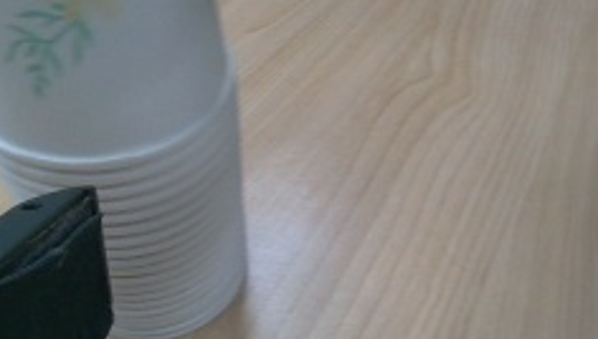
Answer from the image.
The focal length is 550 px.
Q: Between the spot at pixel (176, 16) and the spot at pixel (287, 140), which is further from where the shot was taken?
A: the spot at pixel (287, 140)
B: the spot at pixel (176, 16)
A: A
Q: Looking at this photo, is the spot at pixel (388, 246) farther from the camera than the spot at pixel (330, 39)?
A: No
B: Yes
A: A
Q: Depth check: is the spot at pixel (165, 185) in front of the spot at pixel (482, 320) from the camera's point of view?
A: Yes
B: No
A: A
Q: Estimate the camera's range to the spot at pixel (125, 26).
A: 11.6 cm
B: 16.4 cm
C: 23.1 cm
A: A
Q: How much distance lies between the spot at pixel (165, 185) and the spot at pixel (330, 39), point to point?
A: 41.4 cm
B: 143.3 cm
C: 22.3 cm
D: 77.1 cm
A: C
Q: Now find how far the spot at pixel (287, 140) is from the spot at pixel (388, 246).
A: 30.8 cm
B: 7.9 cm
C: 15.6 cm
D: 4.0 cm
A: B
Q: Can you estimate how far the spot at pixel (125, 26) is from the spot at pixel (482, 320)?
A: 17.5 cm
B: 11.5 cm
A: A
